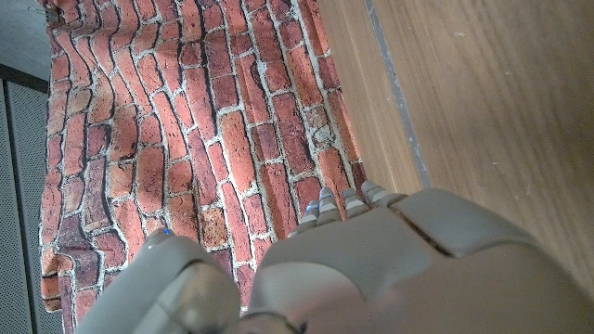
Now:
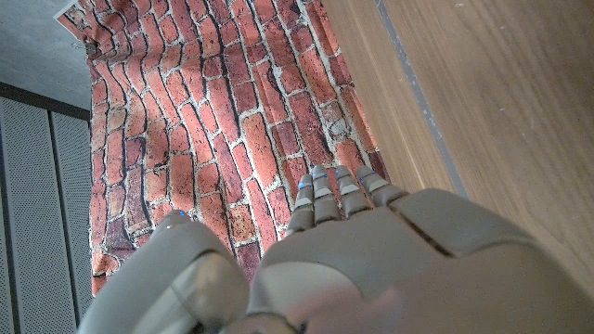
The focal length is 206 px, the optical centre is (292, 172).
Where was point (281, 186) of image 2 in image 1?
[258, 192]
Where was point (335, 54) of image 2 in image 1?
[325, 54]
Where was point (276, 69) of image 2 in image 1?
[260, 64]
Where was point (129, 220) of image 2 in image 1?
[87, 217]
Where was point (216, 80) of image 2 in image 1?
[194, 69]
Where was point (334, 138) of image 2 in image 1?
[317, 146]
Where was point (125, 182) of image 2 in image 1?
[85, 174]
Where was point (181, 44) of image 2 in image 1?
[158, 23]
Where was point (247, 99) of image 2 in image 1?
[227, 94]
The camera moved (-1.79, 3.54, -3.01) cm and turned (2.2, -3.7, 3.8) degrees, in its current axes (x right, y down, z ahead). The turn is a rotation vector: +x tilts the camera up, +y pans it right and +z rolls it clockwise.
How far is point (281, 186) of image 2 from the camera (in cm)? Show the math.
In image 1: (258, 192)
Lens distortion: small
Corrected for the turn = (258, 192) rotated by (-2.2, 3.7, -3.8) degrees = (273, 202)
Parallax in y = 202 − 186 = 16 px
Pixels from centre = 202 − 172 = 30 px
Depth = (focal length × move down − pixels from centre × move ahead) / parallax = (206 × 3.54 − 30 × (-3.01)) / 16 = (729.24 − (-90.3)) / 16 = 819.54 / 16 = 51.2 cm
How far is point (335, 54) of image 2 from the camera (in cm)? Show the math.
In image 1: (325, 54)
Lens distortion: small, but non-square pixels can throw off triangulation
Estimated depth ≈ 59.9 cm
